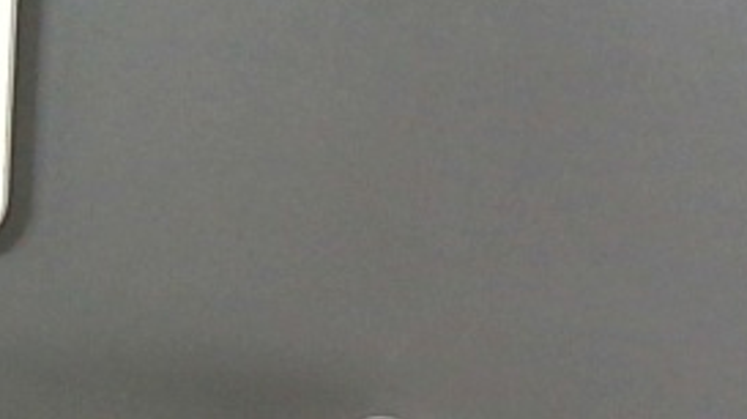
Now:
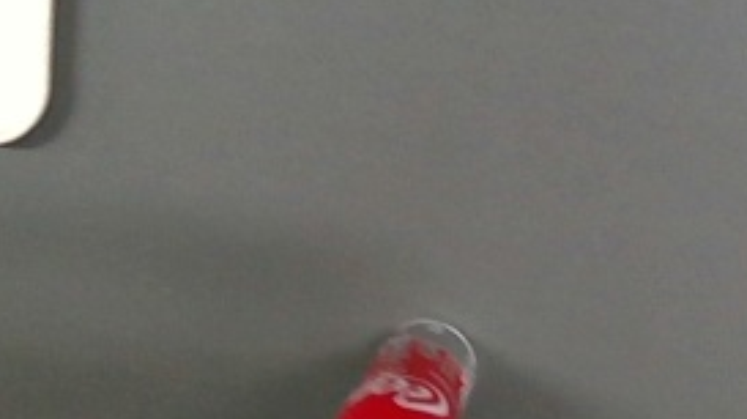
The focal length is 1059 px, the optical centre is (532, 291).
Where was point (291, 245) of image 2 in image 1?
[246, 345]
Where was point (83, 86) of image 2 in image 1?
[41, 197]
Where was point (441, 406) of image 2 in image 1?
out of view
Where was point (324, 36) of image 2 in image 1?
[275, 140]
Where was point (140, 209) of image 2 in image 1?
[97, 315]
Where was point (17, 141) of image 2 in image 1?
out of view
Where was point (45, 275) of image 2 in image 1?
[2, 384]
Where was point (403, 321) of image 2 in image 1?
out of view
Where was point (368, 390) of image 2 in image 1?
out of view
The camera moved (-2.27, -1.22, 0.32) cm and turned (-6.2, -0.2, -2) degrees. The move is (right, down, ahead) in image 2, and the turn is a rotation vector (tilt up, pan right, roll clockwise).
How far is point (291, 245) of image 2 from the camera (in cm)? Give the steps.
In image 1: (246, 345)
Lens distortion: small
With the camera's turn undone = (246, 345) rotated by (6.2, 0.2, 2) degrees = (250, 220)
Shift in x = 250 - 291 = -41 px
Pixels from centre = 250 - 532 = -282 px
Depth = (focal length * move right - pixels from centre * move ahead) / shift = (1059 * (-2.27) - (-282) * 0.32) / (-41) = (-2403.93 - (-90.24)) / (-41) = -2313.69 / (-41) = 56.4 cm
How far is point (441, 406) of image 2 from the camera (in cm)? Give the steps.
In image 1: out of view, so can't triangulate
Depth by eye: about 48.0 cm
